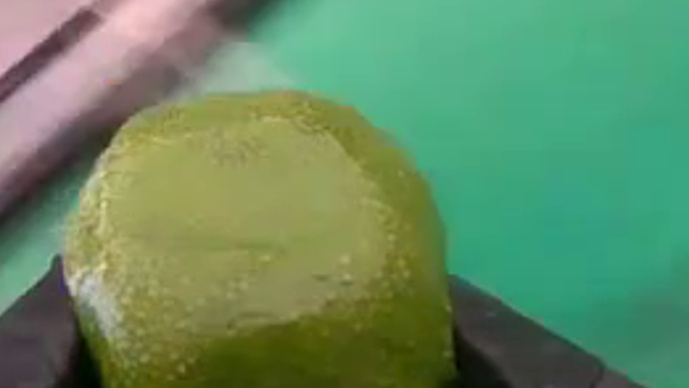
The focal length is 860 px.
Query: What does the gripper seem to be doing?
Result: Holding or picking up a round item.
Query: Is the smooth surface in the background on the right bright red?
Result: No, it's green.
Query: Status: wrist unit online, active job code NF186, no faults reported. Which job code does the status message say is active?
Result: The active job code is NF186.
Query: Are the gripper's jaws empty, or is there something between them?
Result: There is something between the jaws, so they are not empty.
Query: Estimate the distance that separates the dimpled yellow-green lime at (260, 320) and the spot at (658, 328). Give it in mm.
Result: 271
